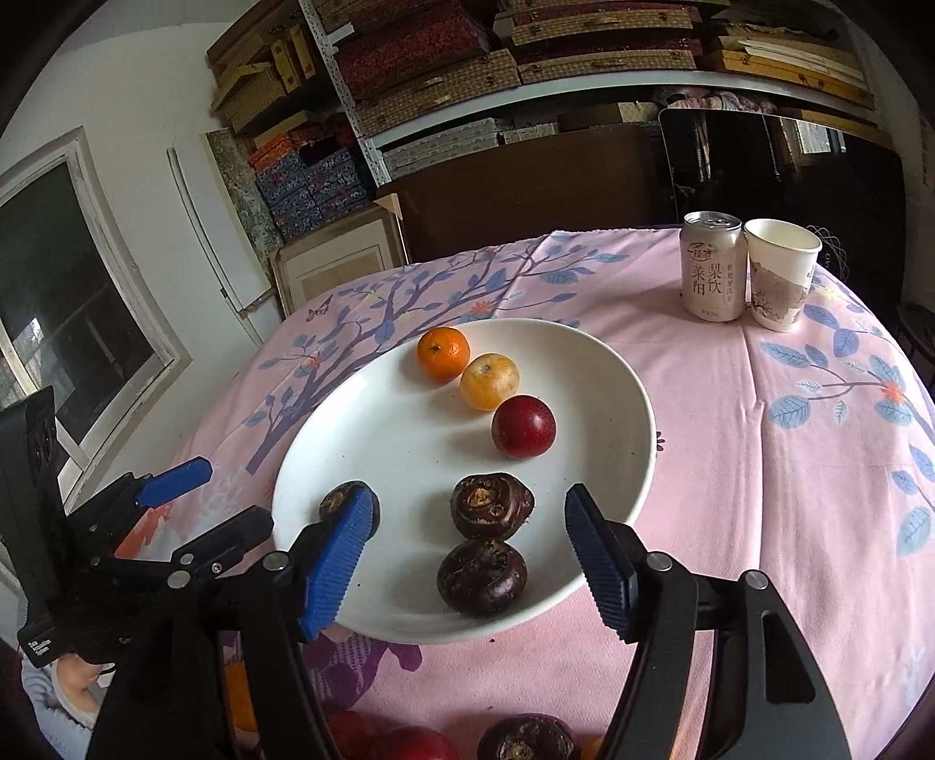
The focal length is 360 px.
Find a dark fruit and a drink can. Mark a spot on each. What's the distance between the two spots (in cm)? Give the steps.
Dark fruit: pixel (491, 505), depth ≈ 18.0 cm
Drink can: pixel (712, 238), depth ≈ 22.0 cm
Offset in the image plane ≈ 25.9 cm
Depth offset = 22.0 − 18.0 = 4.0 cm
Distance = √(offset in the image plane² + depth offset²) = √(25.9² + 4.0²) = 26.2 cm
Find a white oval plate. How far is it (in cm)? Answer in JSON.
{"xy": [401, 434], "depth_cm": 27.7}
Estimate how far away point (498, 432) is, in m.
0.214
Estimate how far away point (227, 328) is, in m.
1.191
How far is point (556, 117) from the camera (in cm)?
88.7
